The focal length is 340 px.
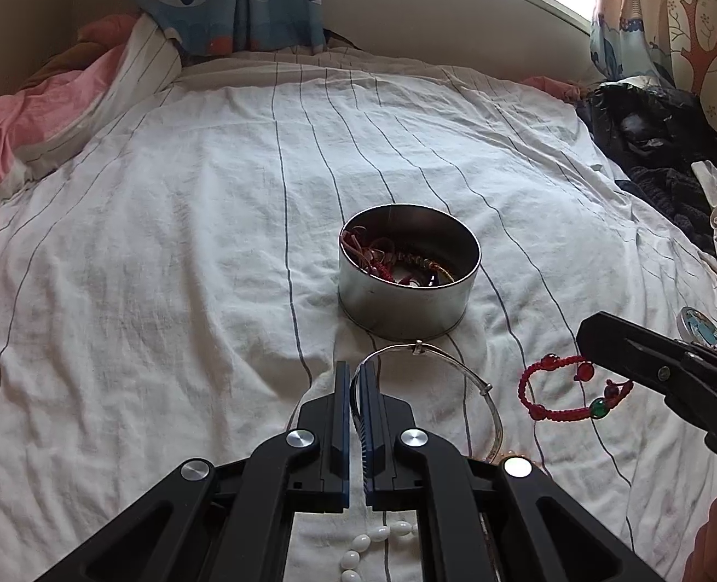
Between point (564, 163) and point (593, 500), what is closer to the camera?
point (593, 500)

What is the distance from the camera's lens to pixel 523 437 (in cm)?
17.6

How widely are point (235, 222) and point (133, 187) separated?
139 millimetres

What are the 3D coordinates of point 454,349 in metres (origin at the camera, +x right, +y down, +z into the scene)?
(0.063, 0.038, 0.213)

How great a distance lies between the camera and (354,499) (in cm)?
14.1

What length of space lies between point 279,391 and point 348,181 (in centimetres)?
25.0

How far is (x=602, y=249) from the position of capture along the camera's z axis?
320 mm

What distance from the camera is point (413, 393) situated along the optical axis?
18.6 centimetres

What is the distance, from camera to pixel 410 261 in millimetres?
265

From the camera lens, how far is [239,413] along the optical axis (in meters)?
0.15

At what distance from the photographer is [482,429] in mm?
177

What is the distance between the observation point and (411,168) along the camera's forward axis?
39.0 cm

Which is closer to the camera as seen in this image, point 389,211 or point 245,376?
point 245,376

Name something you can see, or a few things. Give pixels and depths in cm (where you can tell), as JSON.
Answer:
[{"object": "polished metal bangle", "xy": [451, 367]}, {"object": "bed", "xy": [132, 270], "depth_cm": 20.0}, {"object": "white bead bracelet", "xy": [379, 581]}, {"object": "shiny metal tin", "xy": [407, 281]}, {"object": "cord bracelet", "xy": [566, 386]}]

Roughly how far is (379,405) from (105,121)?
611 mm

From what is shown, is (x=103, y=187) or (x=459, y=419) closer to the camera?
(x=459, y=419)

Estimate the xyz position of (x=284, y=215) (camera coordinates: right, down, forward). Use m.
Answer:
(-0.065, -0.067, 0.288)

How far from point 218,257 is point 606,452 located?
30.6cm
